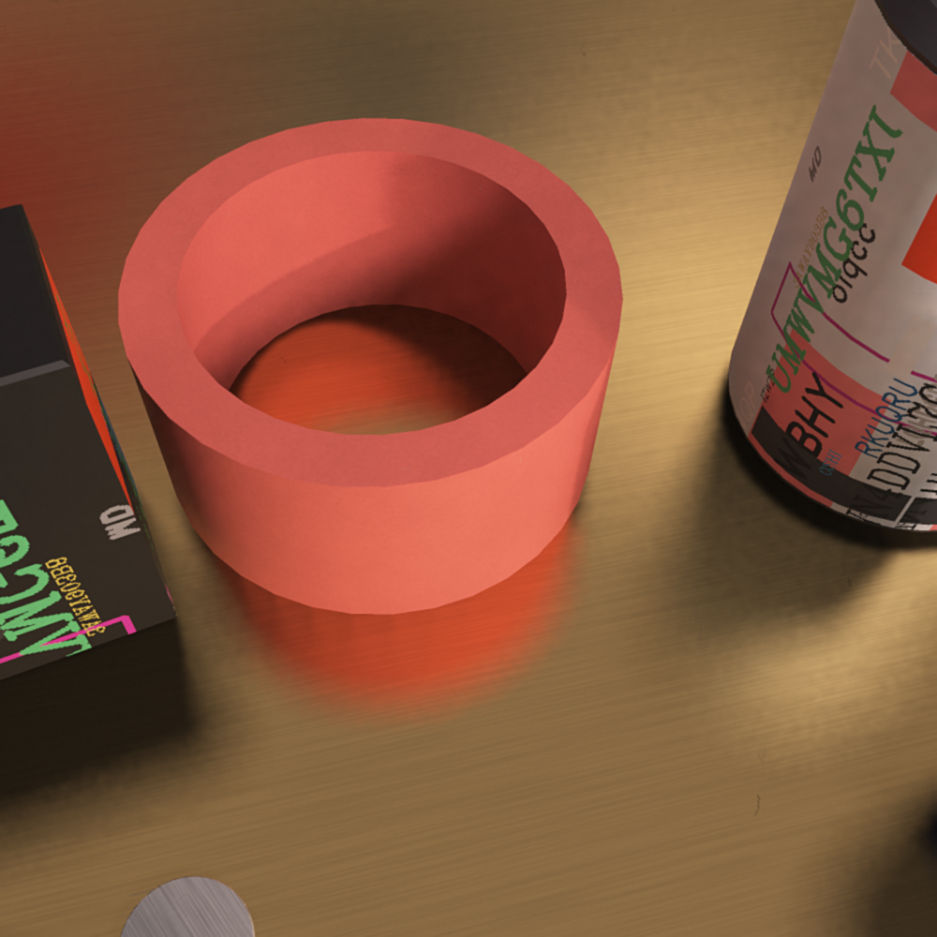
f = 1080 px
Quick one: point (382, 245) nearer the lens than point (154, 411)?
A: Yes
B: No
B: No
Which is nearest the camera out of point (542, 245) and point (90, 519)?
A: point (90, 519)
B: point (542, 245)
A: point (90, 519)
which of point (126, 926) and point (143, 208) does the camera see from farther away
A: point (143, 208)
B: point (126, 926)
A: point (143, 208)
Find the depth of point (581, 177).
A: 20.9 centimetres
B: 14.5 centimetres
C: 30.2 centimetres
C: 30.2 centimetres
